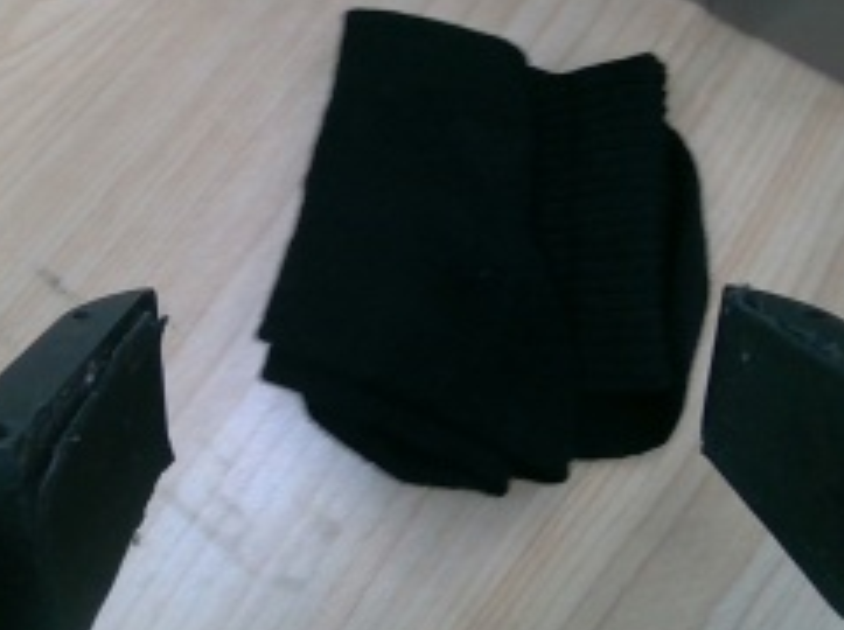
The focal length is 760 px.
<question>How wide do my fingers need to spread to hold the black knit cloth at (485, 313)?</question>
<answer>3.7 in</answer>
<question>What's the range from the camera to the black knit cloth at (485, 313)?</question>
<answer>6.3 in</answer>
